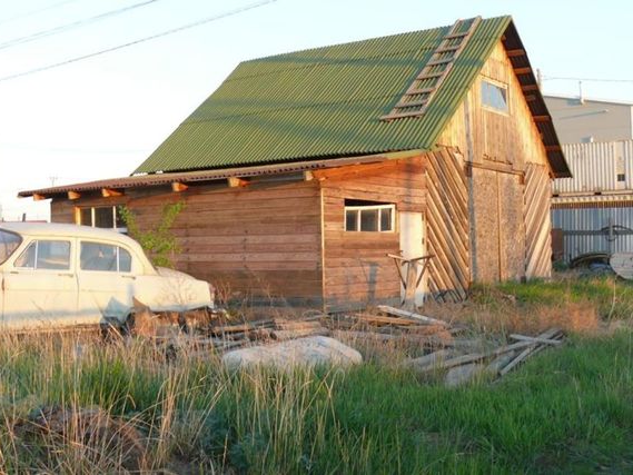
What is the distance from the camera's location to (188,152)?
2161 cm

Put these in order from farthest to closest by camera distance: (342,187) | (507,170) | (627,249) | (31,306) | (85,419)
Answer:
1. (627,249)
2. (507,170)
3. (342,187)
4. (31,306)
5. (85,419)

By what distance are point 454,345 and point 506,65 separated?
44.3 ft

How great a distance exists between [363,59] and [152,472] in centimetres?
1925

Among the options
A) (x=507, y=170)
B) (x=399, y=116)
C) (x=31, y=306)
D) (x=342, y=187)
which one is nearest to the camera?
(x=31, y=306)

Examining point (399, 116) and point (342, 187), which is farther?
point (399, 116)

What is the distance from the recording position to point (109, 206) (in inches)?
740

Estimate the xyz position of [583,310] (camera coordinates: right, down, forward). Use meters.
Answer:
(4.83, 1.33, 14.27)

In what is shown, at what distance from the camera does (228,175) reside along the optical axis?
15538mm

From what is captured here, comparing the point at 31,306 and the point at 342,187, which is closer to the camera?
the point at 31,306

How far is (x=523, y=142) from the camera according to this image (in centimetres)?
2337

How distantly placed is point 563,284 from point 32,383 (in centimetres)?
1718

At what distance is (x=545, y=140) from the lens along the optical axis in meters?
24.8

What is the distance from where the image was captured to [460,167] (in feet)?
64.7

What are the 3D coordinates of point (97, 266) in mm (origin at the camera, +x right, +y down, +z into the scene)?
(-3199, 422, 11484)

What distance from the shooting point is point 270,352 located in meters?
8.21

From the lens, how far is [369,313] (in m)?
13.9

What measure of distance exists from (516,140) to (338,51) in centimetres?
595

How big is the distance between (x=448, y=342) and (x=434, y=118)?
828 centimetres

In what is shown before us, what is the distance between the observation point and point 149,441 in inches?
200

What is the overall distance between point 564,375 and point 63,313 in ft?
21.6

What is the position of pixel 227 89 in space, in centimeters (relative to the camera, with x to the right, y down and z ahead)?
(-279, -464, 2472)

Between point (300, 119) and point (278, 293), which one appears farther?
point (300, 119)
